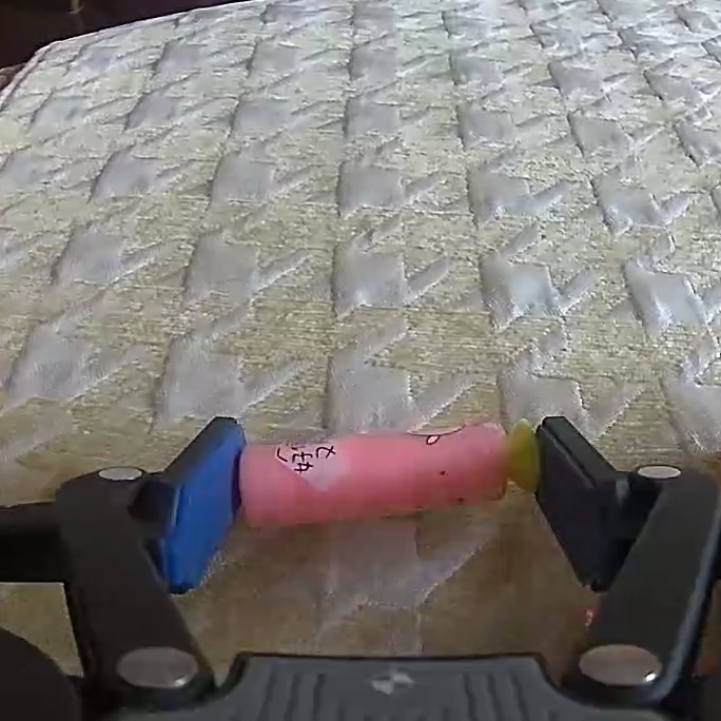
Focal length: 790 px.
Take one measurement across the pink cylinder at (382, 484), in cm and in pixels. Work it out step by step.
Actual size ≈ 1.6 cm
Edge pixels: (378, 433), (385, 518)
Size in pixels = √((385 - 378)² + (518 - 433)²) = 85 px
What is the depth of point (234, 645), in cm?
14.0
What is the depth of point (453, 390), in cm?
19.4
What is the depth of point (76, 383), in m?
0.193
